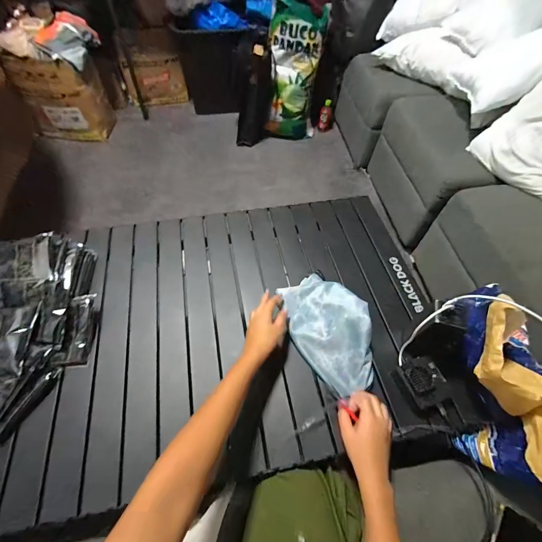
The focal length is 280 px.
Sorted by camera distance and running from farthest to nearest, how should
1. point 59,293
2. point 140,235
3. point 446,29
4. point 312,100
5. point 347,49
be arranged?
point 312,100, point 347,49, point 446,29, point 140,235, point 59,293

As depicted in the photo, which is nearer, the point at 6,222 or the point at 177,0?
the point at 6,222

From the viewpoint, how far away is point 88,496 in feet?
1.38

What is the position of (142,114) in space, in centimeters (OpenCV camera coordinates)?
(-81.7, -98.1, 184.3)

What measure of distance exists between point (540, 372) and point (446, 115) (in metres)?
1.06

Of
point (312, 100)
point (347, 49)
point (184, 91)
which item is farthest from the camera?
point (184, 91)

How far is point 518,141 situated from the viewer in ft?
2.98

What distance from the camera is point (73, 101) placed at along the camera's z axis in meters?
1.57

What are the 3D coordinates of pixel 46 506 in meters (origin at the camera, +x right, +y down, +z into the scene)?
(-0.345, 0.363, 0.411)

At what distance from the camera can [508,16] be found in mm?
1109

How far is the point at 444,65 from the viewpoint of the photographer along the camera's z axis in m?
1.23

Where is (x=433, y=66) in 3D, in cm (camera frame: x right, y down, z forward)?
(68.1, -85.5, 125.3)

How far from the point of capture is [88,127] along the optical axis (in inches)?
64.77

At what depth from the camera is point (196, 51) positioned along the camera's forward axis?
1.77 m

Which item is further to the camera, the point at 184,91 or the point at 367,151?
the point at 184,91

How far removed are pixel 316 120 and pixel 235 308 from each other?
5.040 ft

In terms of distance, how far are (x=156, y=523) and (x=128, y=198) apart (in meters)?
1.48

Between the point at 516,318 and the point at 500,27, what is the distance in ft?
4.18

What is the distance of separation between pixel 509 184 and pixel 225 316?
100.6 cm

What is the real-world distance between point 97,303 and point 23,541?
1.274ft

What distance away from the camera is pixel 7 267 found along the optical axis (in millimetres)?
565

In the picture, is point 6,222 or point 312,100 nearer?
point 6,222

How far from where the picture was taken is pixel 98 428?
46.8cm
